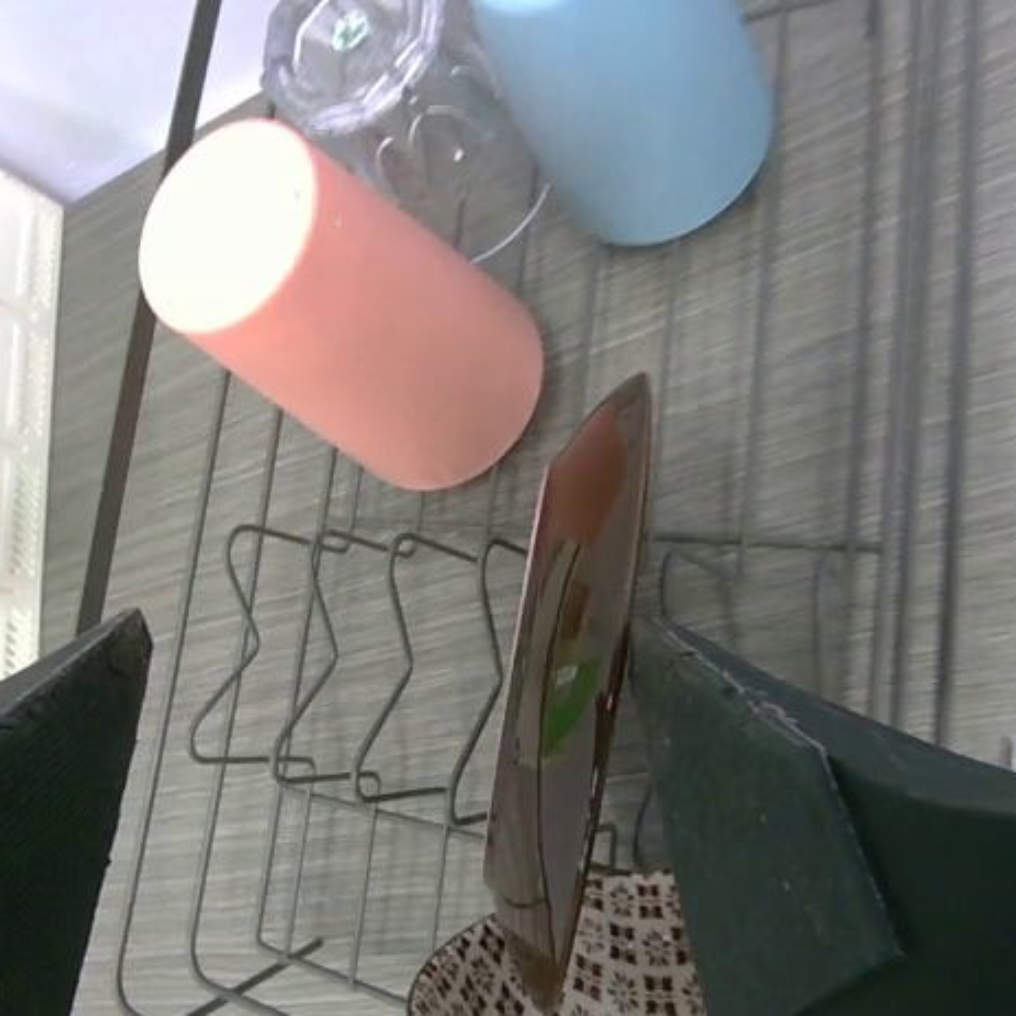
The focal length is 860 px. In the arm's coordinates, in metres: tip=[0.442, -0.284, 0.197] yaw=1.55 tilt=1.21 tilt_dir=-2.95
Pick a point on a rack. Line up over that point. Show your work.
Rack: at (878, 352)
Where the gripper would land: (644, 703)
Offset right in the image ≈ 0.088 m
Offset up in the image ≈ 0.109 m
Image right, in the arm's axes = (cos(yaw), sin(yaw)) = (cos(1.55), sin(1.55)) = (0.021, 1.000)
Image up, in the arm's axes = (-sin(yaw), cos(yaw)) = (-1.000, 0.021)
Move = offset right · image right + offset up · image up = 0.088 · (0.021, 1.000) + 0.109 · (-1.000, 0.021) = (-0.107, 0.090) m
Goal = tip + move = (0.442, -0.284) + (-0.107, 0.090) = (0.335, -0.194) m
Distance to move = √((-0.107)² + 0.090²) = 0.140 m
Lined up already (within 0.02 m)? 0.140 ≥ 0.02, so no
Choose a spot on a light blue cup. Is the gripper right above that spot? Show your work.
Light blue cup: at (639, 99)
Where the gripper would land: (644, 703)
Offset right in the image ≈ 0.036 m
Offset up in the image ≈ 0.160 m
Image right, in the arm's axes = (cos(yaw), sin(yaw)) = (cos(1.55), sin(1.55)) = (0.021, 1.000)
Image up, in the arm's axes = (-sin(yaw), cos(yaw)) = (-1.000, 0.021)
Move = offset right · image right + offset up · image up = 0.036 · (0.021, 1.000) + 0.160 · (-1.000, 0.021) = (-0.159, 0.039) m
Goal = tip + move = (0.442, -0.284) + (-0.159, 0.039) = (0.283, -0.245) m
Distance to move = √((-0.159)² + 0.039²) = 0.164 m
Lined up (within 0.02 m)? 0.164 ≥ 0.02, so no
